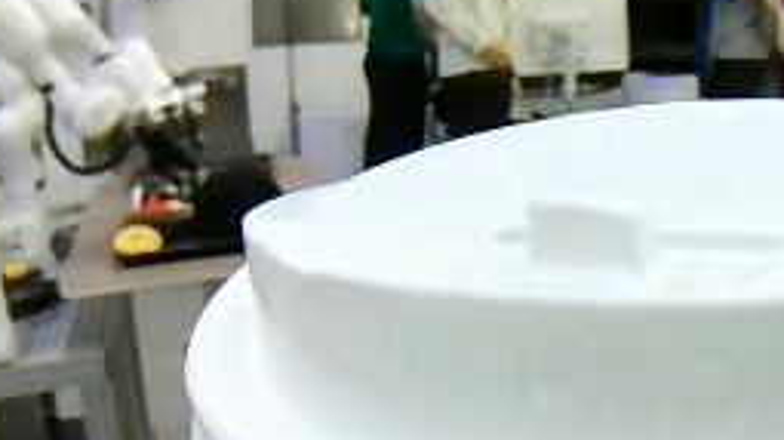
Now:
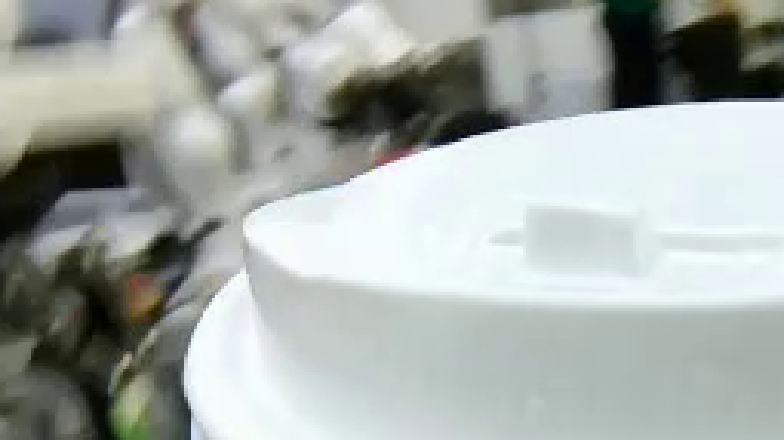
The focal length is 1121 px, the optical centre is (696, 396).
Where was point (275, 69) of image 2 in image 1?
[44, 102]
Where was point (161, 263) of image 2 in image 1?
out of view
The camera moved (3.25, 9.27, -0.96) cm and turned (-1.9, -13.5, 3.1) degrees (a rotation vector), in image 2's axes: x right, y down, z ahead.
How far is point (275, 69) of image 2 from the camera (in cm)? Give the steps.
Match in image 1: (44, 102)
Lens distortion: too large to triangulate
Estimated depth ≈ 223.7 cm
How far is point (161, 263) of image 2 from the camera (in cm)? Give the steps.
Match in image 1: out of view, so can't triangulate
Estimated depth ≈ 243.7 cm
